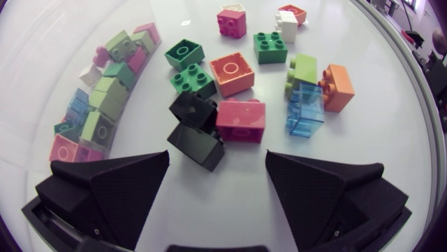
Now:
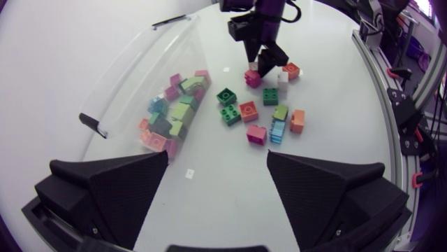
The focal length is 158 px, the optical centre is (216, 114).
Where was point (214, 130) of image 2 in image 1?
[161, 121]
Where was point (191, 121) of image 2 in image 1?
[123, 109]
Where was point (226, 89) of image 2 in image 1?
[184, 41]
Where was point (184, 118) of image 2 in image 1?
[104, 104]
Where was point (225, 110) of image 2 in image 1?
[181, 77]
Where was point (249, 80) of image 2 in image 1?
[228, 25]
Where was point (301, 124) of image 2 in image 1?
[349, 92]
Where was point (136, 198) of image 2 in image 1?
on the gripper
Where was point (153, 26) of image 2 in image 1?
out of view
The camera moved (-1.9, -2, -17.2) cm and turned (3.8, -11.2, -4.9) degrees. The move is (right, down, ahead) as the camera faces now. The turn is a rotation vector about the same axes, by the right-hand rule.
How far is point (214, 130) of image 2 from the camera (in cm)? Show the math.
Same point in image 1: (161, 121)
Lens distortion: small
Corrected for the turn = (161, 121) rotated by (-3.8, 11.2, 4.9) degrees = (193, 128)
Disparity in x = 193 - 214 = -21 px
Pixels from centre = 193 - 216 = -23 px
Depth = (focal length * move right - pixels from centre * move ahead) / disparity = (158 * (-1.9) - (-23) * (-17.2)) / (-21) = (-300.2 - 395.6) / (-21) = -695.8 / (-21) = 33.1 cm
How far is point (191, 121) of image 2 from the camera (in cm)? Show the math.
Same point in image 1: (123, 109)
Lens distortion: too large to triangulate
Depth by eye: about 35.3 cm
